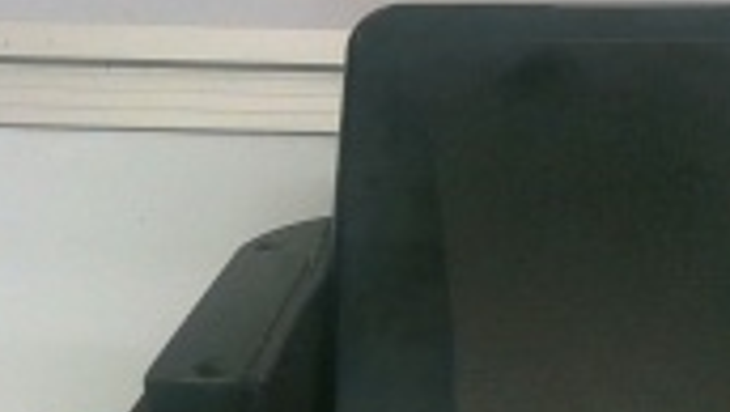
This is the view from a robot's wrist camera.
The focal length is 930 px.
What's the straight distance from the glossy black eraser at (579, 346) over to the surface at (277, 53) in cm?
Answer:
7.8
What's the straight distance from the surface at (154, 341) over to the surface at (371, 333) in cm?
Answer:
5.1
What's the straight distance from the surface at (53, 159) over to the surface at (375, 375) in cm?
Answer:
7.7
